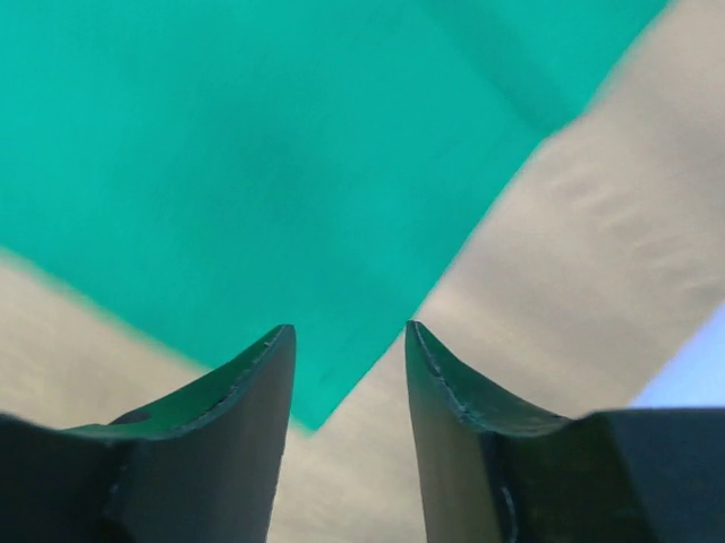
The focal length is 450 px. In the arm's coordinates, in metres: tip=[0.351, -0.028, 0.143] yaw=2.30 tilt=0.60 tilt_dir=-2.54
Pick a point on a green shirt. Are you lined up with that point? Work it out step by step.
Green shirt: at (284, 170)
Spot straight below the gripper: (339, 253)
Offset right in the picture ≈ -0.028 m
Offset up in the picture ≈ 0.048 m
Picture right, in the arm's axes = (cos(yaw), sin(yaw)) = (cos(2.30), sin(2.30)) = (-0.666, 0.746)
Picture up, in the arm's axes = (-sin(yaw), cos(yaw)) = (-0.746, -0.666)
Move = offset right * picture right + offset up * picture up = -0.028 * (-0.666, 0.746) + 0.048 * (-0.746, -0.666) = (-0.017, -0.053) m
New position = tip + move = (0.351, -0.028) + (-0.017, -0.053) = (0.334, -0.081) m
Distance to move = sqrt((-0.017)^2 + (-0.053)^2) = 0.056 m
Lined up (within 0.02 m)? 0.056 >= 0.02, so no
